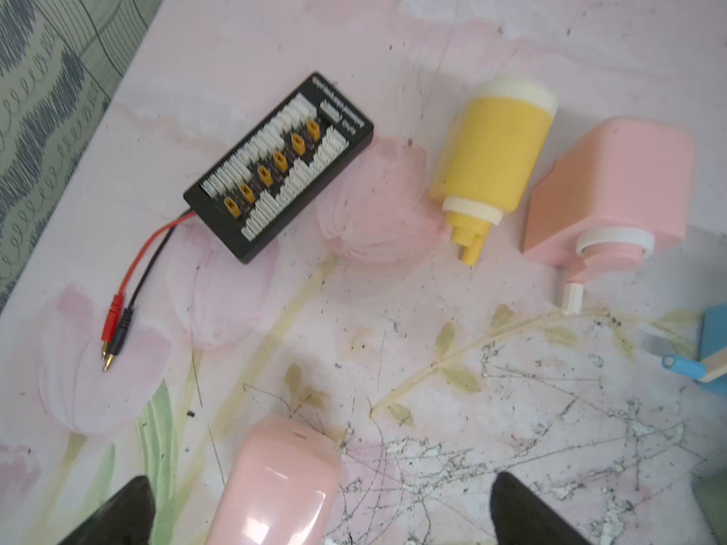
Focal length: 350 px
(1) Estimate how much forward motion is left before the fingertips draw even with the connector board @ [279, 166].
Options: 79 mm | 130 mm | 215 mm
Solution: 215 mm
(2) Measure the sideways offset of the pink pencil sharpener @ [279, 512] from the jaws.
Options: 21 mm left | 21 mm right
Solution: 21 mm left
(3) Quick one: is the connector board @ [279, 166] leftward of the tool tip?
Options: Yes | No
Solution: Yes
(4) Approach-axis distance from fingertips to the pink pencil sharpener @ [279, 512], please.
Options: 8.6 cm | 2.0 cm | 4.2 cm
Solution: 4.2 cm
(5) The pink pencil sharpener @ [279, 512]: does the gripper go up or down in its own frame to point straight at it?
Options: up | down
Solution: down
